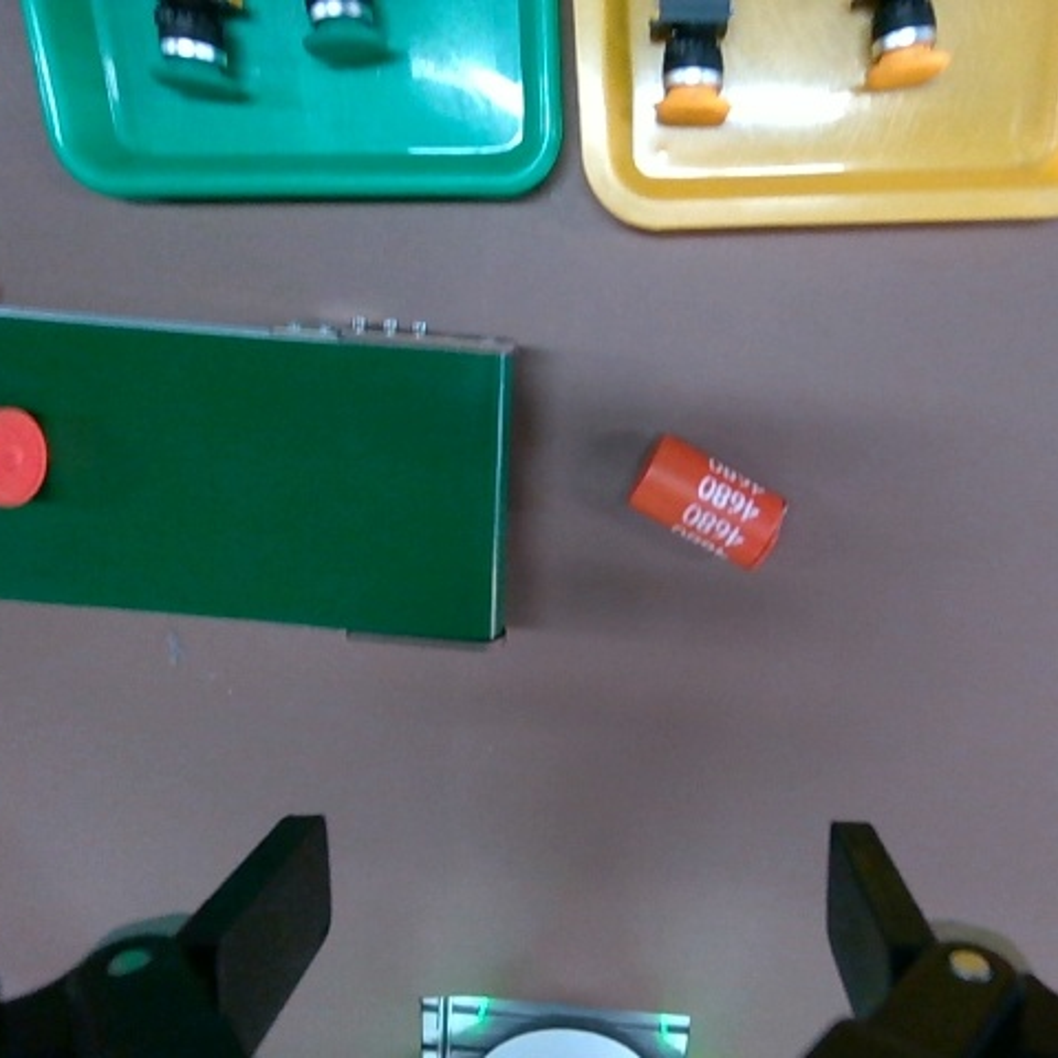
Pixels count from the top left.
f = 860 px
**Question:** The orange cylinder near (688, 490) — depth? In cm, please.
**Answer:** 45.2 cm

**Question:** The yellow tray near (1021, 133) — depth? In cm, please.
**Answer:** 43.0 cm

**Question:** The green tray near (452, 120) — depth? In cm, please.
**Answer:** 43.2 cm

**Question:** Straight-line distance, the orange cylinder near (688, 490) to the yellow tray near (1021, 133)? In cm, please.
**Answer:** 24.8 cm

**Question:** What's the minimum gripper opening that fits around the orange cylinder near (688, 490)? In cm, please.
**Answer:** 4.5 cm

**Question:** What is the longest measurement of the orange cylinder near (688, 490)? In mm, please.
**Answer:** 82 mm

